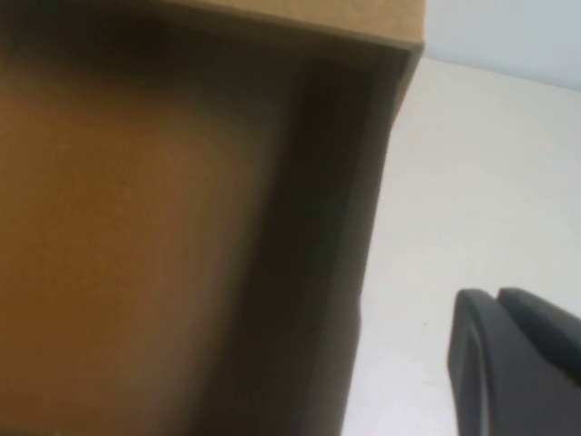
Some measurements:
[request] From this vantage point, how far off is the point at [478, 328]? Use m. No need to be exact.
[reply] 0.10 m
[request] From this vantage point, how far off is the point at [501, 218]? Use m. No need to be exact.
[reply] 0.57 m
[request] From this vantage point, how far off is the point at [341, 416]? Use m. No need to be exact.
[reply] 0.44 m
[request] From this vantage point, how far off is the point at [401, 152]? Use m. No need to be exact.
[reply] 0.61 m
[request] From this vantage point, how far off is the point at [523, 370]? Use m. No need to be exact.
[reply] 0.08 m
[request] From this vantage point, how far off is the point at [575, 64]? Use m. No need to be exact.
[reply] 0.67 m
